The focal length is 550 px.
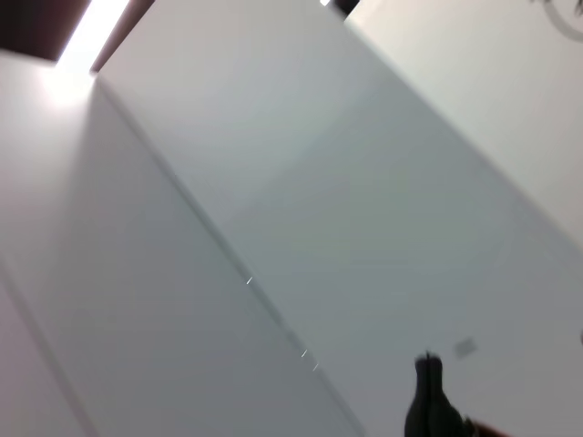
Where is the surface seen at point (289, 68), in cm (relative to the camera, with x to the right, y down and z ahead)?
(0.6, -24.5, 89.3)

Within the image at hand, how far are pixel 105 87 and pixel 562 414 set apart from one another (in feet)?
2.939

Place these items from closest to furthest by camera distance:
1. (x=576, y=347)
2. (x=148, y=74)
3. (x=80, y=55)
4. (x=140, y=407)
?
(x=140, y=407)
(x=576, y=347)
(x=148, y=74)
(x=80, y=55)

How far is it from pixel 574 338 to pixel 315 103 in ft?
1.605

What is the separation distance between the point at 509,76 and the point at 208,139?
1.930 metres

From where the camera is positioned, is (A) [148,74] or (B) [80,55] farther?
(B) [80,55]

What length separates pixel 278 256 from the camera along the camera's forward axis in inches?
34.50

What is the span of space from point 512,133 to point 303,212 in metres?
1.870

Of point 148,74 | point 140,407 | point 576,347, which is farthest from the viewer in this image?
point 148,74

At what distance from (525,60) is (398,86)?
1.865 metres

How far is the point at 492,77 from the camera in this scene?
2488 mm

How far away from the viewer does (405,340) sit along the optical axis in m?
0.792

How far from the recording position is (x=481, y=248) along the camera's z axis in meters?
0.764

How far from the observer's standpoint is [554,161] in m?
2.323

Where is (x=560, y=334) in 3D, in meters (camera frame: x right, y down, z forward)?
(0.353, 0.146, 0.720)

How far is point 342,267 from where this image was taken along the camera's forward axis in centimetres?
83.5

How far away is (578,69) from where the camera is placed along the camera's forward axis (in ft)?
7.475

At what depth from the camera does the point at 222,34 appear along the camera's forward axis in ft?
3.101

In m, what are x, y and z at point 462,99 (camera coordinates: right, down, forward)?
(0.813, -0.561, 2.570)

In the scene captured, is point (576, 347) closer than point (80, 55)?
Yes

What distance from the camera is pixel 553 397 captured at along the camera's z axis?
28.24 inches

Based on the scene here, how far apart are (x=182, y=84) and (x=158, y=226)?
0.287 meters

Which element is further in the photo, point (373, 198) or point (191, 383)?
point (373, 198)
